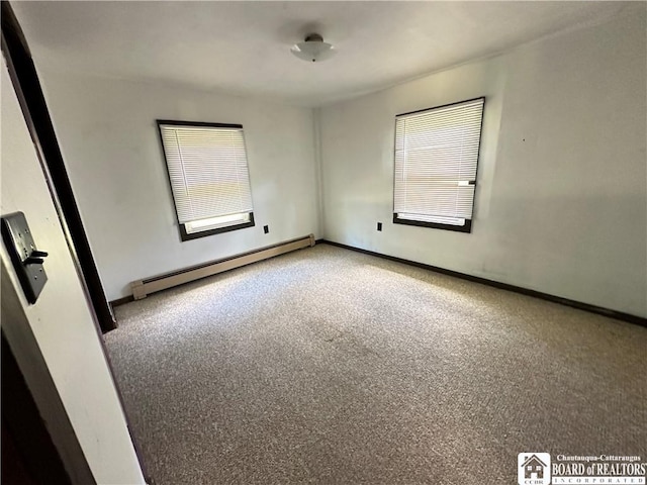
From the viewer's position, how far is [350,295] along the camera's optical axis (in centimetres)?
280

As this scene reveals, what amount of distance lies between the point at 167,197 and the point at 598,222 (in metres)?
3.95

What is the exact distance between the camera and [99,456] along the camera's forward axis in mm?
584

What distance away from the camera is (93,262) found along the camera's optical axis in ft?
7.05

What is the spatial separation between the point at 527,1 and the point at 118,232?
3707mm

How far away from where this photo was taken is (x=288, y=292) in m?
2.91

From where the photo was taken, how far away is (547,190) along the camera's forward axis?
90.1 inches

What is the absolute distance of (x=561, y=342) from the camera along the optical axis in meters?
1.93

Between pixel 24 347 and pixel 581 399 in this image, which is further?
pixel 581 399

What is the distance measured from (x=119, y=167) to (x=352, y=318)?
8.70 ft

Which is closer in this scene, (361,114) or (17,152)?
(17,152)

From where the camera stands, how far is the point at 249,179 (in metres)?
3.58

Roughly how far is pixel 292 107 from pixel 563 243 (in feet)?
11.3

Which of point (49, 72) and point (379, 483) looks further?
point (49, 72)

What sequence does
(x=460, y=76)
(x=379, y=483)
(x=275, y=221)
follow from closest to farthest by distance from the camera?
(x=379, y=483) → (x=460, y=76) → (x=275, y=221)

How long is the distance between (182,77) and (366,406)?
3118 mm

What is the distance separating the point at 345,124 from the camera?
3.74 metres

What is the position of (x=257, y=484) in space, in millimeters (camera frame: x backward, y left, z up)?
(-1165, 284, -1037)

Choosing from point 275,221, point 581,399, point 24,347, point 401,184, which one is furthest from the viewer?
point 275,221

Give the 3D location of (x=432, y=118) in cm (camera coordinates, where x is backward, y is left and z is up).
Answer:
(-285, -114, 130)

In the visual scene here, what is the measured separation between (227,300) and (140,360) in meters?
0.94

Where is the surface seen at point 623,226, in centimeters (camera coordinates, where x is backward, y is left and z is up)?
(-200, -221, 12)

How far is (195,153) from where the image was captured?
307cm
